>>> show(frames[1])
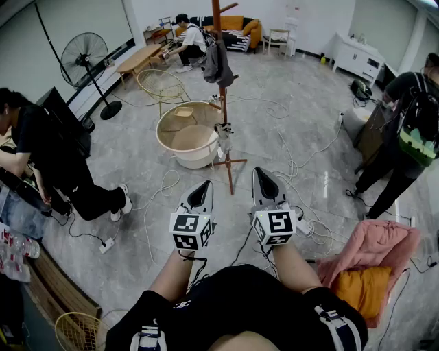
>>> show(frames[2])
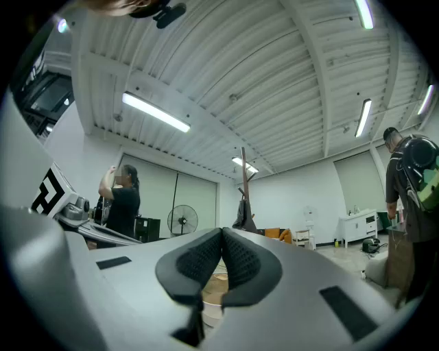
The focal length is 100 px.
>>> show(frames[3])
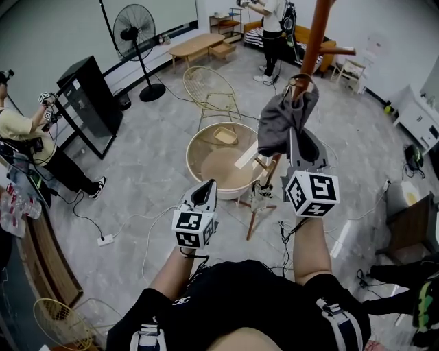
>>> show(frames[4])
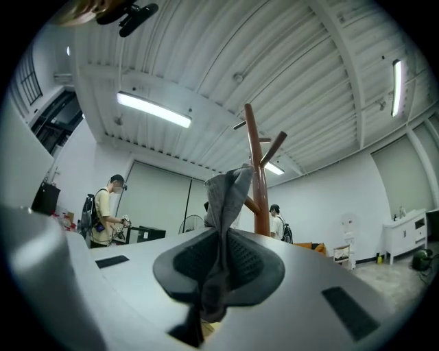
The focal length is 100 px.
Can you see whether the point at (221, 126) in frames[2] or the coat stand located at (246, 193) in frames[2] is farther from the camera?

the point at (221, 126) in frames[2]

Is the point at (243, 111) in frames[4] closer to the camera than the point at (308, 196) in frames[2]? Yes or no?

yes

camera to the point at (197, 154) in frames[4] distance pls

approximately 3.32 metres

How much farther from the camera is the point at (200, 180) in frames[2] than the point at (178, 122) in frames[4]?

3.25 metres

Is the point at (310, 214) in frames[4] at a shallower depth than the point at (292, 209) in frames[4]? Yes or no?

yes

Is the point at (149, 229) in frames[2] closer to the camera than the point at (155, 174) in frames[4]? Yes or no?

yes

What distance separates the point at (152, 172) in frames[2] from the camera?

approximately 3.50 metres

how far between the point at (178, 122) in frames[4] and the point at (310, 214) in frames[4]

approximately 4.69 metres

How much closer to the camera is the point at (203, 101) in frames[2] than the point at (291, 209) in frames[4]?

1.65 metres

